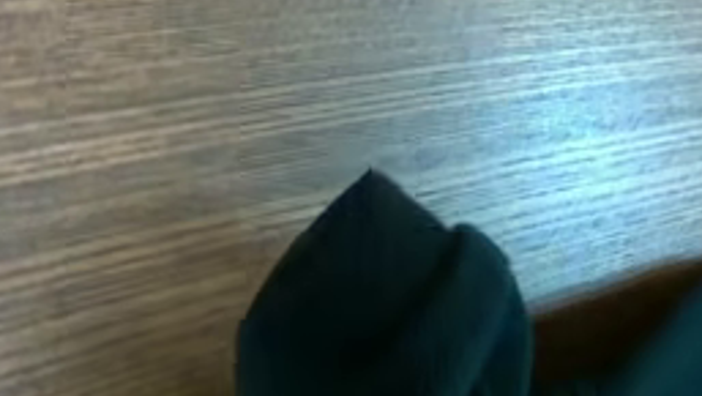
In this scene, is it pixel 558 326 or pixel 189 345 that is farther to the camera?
pixel 558 326

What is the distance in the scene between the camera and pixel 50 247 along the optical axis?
0.576ft

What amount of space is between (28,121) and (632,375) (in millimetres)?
166

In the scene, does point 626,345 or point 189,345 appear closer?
point 189,345

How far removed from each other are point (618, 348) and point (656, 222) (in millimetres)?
38

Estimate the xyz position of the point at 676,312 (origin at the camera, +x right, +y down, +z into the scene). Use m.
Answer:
(0.094, 0.033, 0.248)

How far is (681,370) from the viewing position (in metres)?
0.247

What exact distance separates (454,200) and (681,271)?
82mm

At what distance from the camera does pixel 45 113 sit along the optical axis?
0.573 feet

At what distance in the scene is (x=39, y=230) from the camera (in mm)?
174

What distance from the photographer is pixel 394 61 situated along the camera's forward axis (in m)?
0.209

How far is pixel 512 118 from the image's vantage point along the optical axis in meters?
0.224

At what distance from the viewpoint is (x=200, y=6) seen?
18.8cm

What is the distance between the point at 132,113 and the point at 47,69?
18 mm

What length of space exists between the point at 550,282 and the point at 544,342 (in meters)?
0.016

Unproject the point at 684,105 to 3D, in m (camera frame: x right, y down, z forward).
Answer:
(0.097, -0.027, 0.252)

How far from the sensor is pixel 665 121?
24.9 centimetres

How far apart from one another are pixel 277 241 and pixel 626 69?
0.370ft

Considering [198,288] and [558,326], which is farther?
[558,326]

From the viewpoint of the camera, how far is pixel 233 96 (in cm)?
19.1

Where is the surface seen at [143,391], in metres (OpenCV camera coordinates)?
(-0.042, 0.039, 0.184)
